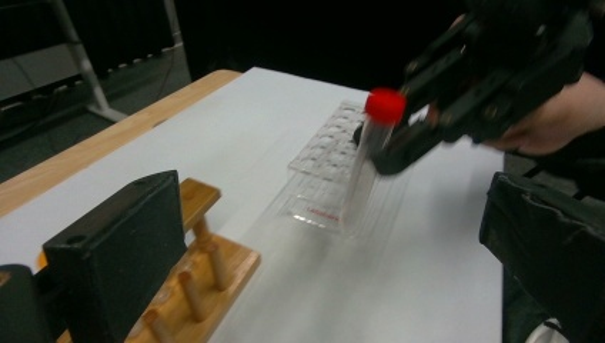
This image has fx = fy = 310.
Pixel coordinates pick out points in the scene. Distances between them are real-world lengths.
line length pixel (x=254, y=306) to pixel (x=103, y=143) = 39 centimetres.
pixel (x=580, y=315) distance from pixel (x=277, y=153) = 39 centimetres.
depth reading for pixel (x=580, y=315) = 6 centimetres.
pixel (x=298, y=109) to pixel (x=445, y=212) depth separation = 18 centimetres.
nearest pick (pixel (x=114, y=72), pixel (x=103, y=143)) = Pixel (x=103, y=143).
lens-to-pixel (x=277, y=153) distance = 44 centimetres.
line length pixel (x=298, y=109) to pixel (x=445, y=212) = 30 centimetres.
